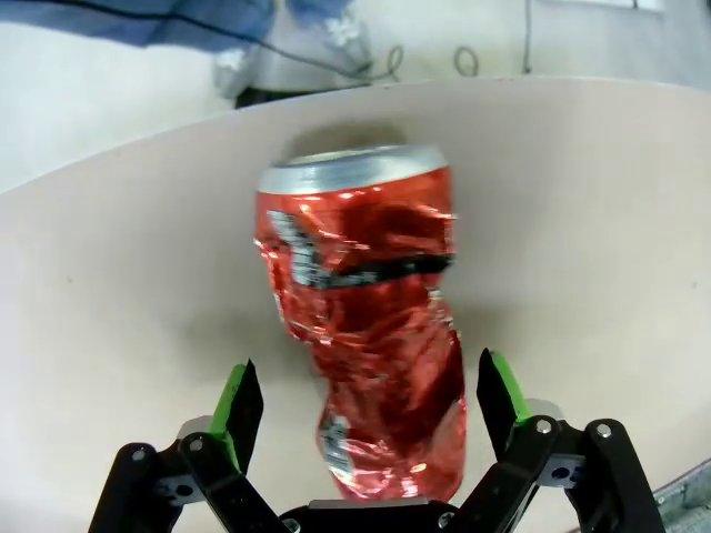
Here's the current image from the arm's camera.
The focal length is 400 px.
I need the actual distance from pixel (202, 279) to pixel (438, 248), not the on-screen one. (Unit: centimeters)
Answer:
8.8
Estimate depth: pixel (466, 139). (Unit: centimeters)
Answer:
12.7
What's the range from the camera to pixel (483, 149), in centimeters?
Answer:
12.8
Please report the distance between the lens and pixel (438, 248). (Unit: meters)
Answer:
0.101
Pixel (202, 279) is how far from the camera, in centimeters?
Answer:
14.3
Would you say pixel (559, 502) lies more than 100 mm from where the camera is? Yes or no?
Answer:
yes
